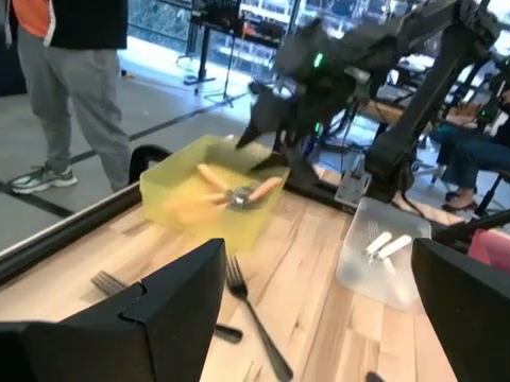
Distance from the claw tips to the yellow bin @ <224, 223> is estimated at 391 mm.
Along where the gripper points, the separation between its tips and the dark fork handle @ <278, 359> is 186 mm.
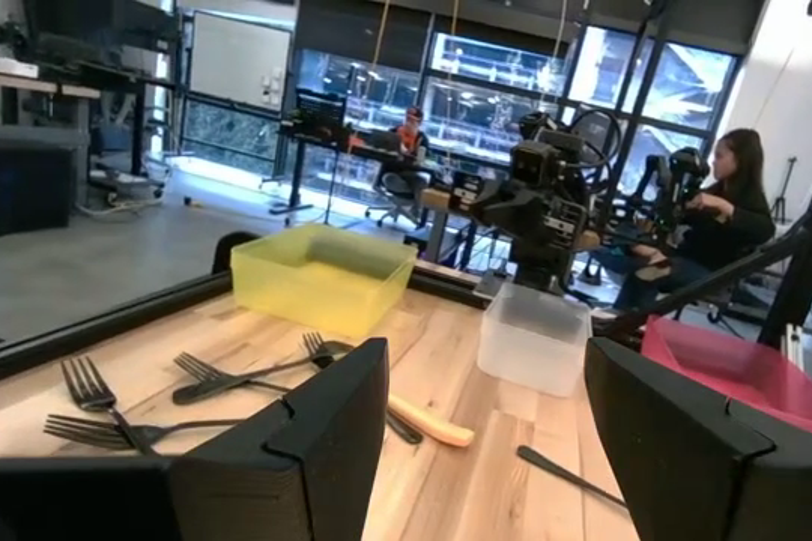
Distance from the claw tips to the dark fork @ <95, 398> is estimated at 380 mm.
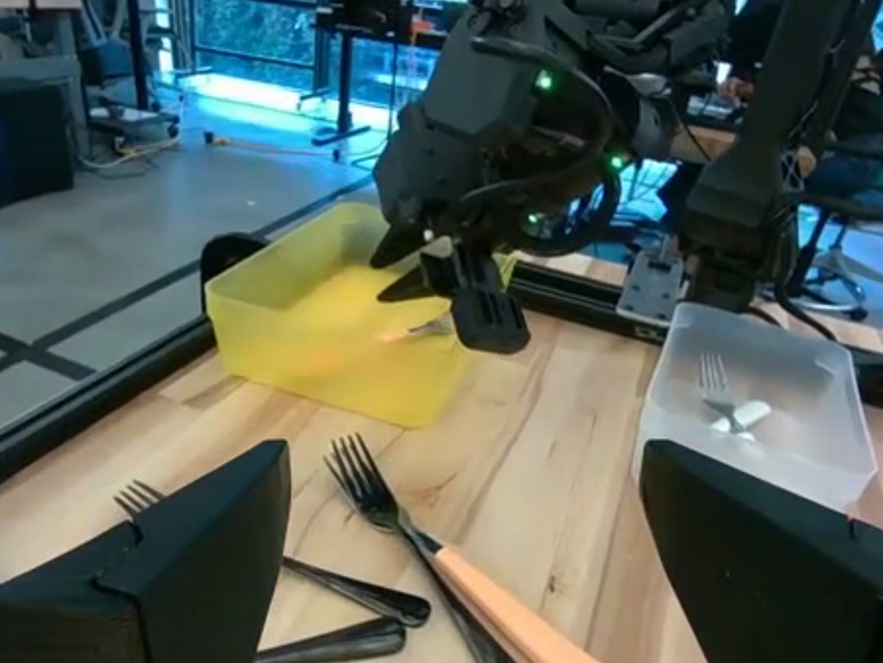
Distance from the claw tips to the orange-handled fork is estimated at 221 mm.
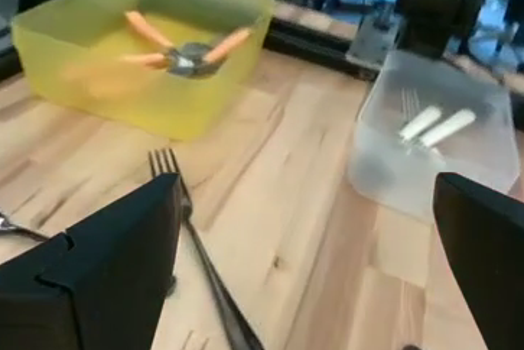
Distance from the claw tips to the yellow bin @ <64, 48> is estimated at 338 mm.
